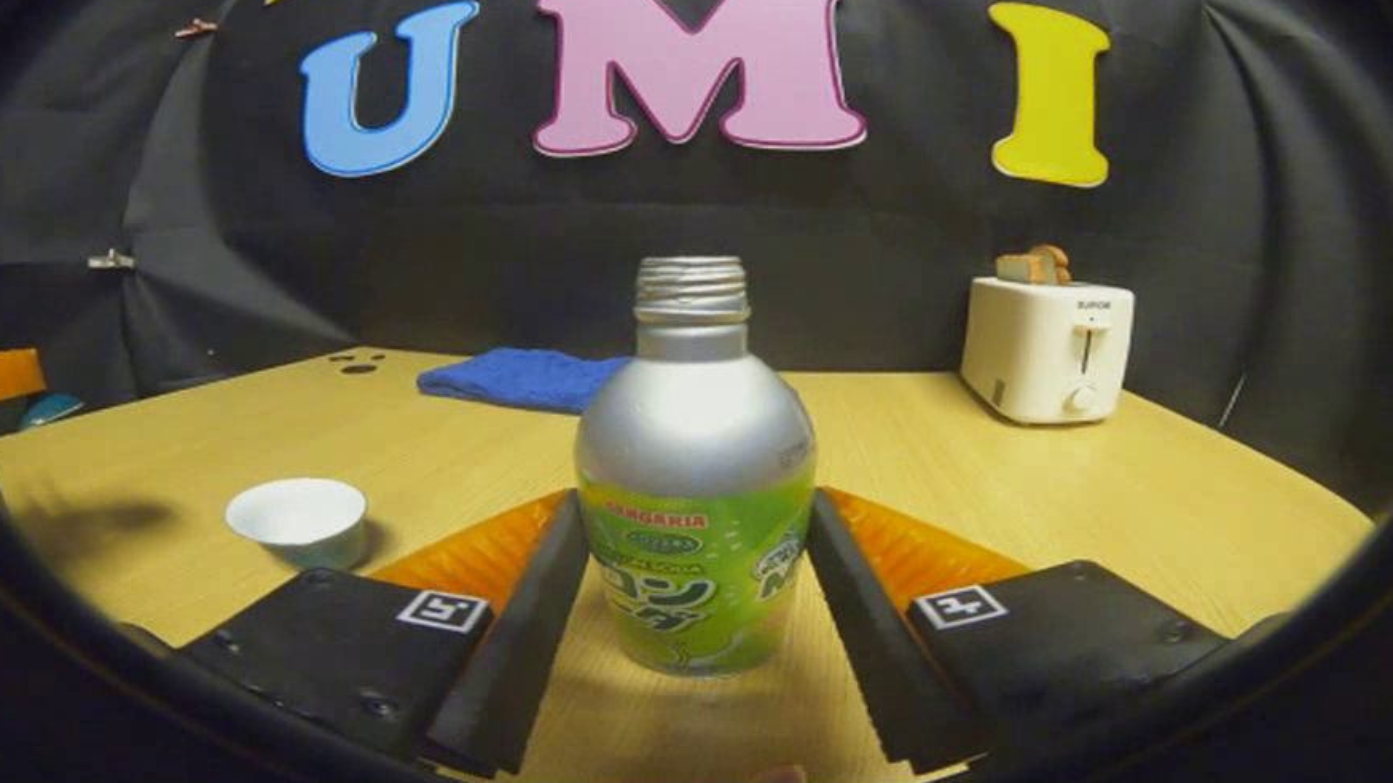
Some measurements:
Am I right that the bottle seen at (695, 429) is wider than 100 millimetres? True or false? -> False.
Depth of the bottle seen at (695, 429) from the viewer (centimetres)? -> Roughly 10.8 centimetres.
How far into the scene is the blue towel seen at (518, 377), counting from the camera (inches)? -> Depth: 21.5 inches.
